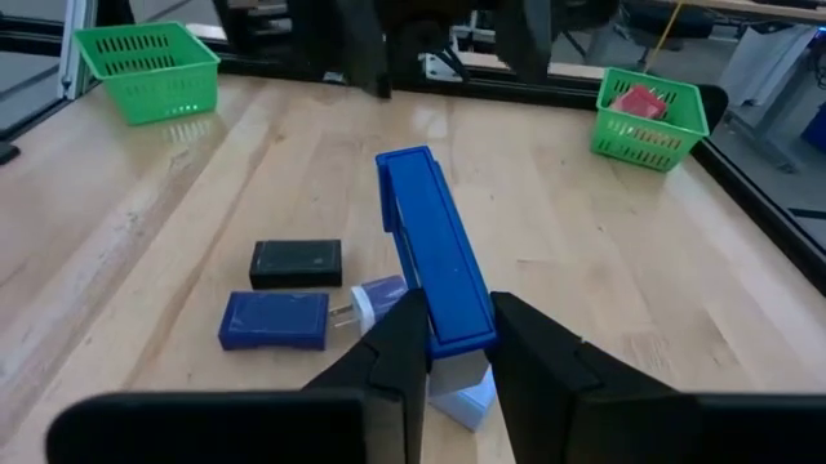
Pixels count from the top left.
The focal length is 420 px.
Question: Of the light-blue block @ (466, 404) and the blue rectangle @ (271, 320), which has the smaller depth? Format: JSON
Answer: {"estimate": "light-blue block"}

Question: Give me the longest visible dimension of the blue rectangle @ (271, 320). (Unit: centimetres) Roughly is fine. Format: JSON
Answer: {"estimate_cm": 6}

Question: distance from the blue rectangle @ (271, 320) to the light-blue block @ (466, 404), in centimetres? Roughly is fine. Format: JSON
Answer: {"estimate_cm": 12}

